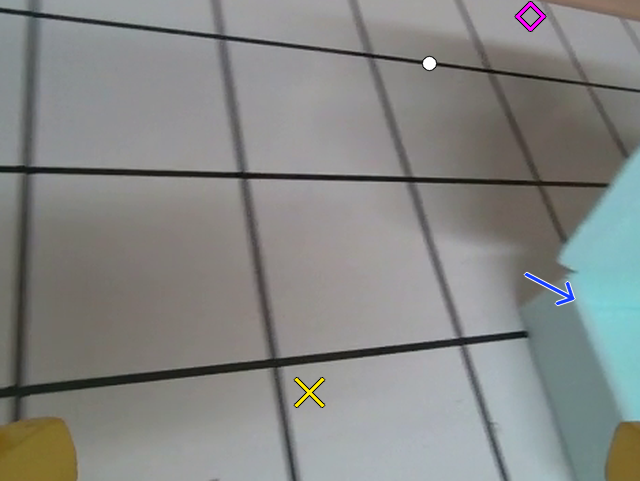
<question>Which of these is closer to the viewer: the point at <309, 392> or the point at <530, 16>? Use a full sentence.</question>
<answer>For the point at <309, 392> versus the point at <530, 16>, closer to the camera is the point at <309, 392>.</answer>
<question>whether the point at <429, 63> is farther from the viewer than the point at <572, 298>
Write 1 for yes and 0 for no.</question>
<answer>1</answer>
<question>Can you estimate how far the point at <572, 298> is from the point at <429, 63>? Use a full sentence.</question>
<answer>The distance separating the point at <429, 63> and the point at <572, 298> is roughly 7.9 inches.</answer>
